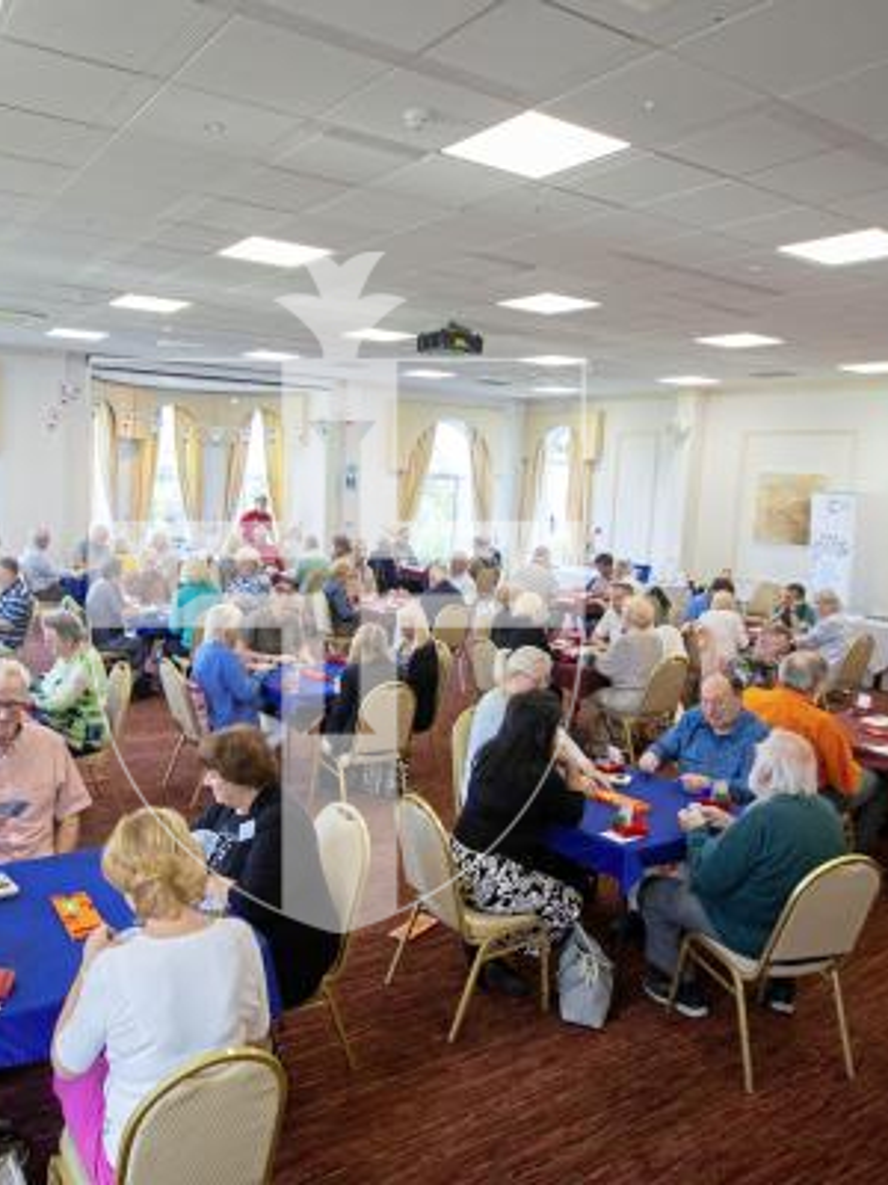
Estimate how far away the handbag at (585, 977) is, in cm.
347.7
